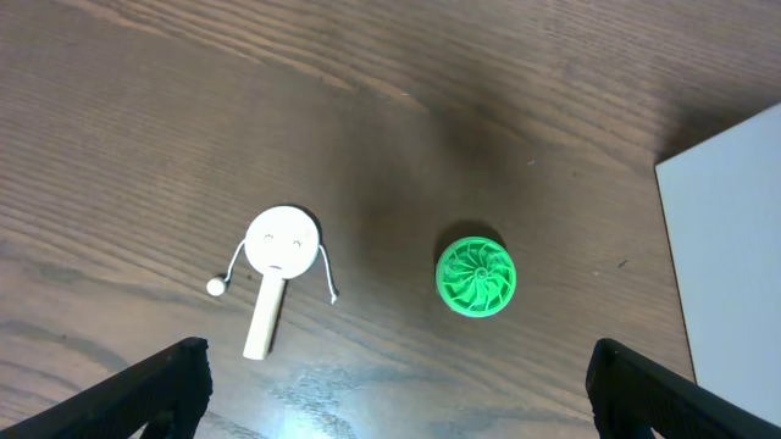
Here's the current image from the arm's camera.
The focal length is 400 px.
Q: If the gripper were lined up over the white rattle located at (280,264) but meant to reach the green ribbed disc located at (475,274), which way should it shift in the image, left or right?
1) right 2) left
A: 1
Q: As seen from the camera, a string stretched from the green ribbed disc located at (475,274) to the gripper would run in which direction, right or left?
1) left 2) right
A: 1
